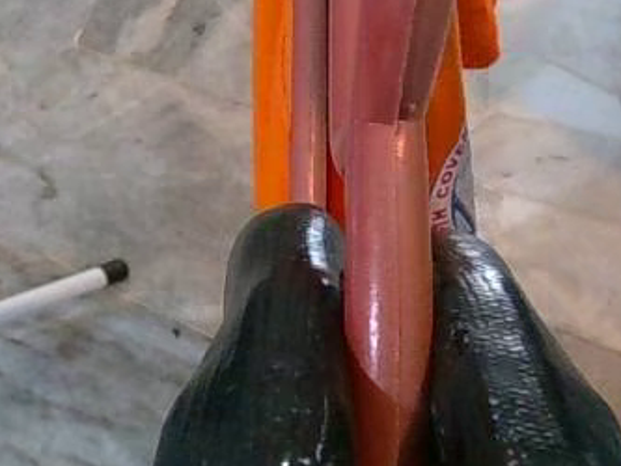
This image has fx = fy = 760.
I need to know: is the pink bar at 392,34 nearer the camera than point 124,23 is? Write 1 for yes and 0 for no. 1
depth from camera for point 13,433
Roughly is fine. 80 cm
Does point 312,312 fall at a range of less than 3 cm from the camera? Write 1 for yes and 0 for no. 0
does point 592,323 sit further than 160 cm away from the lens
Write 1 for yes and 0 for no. 0
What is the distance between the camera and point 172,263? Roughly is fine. 89 cm
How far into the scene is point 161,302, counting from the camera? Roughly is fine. 86 cm
